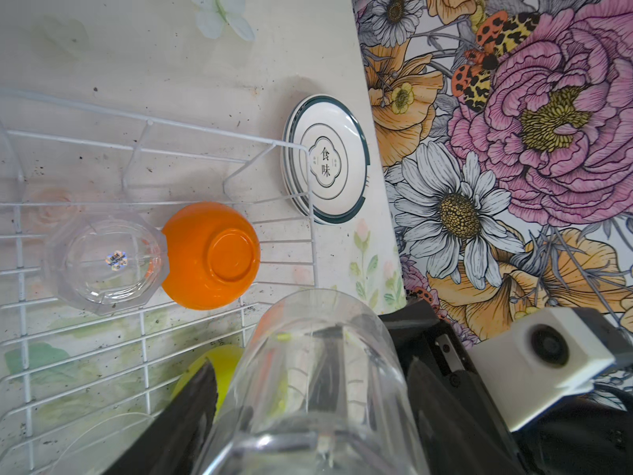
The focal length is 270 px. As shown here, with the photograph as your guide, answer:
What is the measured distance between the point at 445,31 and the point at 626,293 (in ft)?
1.829

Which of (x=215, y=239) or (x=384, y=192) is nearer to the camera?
(x=215, y=239)

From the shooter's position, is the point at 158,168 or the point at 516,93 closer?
the point at 158,168

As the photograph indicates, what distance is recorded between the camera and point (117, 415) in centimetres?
27.1

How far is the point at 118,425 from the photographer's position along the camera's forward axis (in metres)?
0.272

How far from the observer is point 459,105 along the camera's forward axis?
55.1 centimetres

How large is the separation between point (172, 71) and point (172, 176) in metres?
0.119

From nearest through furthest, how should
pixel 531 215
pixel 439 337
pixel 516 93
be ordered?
pixel 439 337 < pixel 516 93 < pixel 531 215

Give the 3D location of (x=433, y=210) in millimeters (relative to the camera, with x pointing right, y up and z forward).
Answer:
(285, 63, 656)

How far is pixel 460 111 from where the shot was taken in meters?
0.554

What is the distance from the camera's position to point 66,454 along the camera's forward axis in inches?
9.66

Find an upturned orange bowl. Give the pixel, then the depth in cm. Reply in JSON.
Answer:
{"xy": [212, 254], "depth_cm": 26.0}

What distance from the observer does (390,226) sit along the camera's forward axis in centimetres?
64.6

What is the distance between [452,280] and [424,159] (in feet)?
0.951

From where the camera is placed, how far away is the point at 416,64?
1.906ft

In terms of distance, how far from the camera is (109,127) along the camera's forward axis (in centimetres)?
26.9

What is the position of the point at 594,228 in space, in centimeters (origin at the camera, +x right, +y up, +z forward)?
(48.9, 1.5, 47.6)

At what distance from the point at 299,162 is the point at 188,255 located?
216 mm

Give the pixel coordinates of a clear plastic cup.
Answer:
(321, 371)
